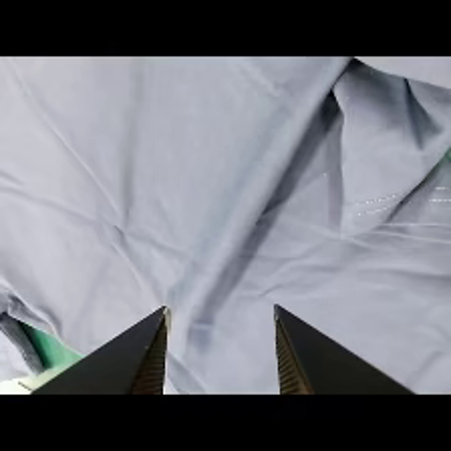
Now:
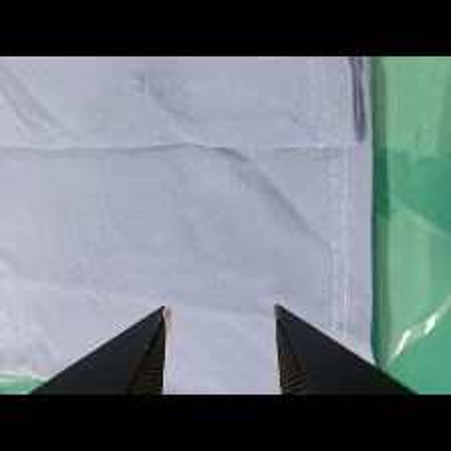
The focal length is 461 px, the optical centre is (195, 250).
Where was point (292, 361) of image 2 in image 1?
on the gripper
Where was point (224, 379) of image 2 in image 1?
hidden
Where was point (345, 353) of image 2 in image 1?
on the gripper
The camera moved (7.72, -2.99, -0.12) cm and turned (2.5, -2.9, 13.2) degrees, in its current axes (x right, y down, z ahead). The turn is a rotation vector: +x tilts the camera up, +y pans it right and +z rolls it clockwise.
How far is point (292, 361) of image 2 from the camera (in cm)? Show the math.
In image 1: it moves with the camera, so can't triangulate
Depth ≈ 15.0 cm
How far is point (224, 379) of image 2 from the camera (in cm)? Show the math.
In image 1: hidden, so can't triangulate
Depth ≈ 32.8 cm
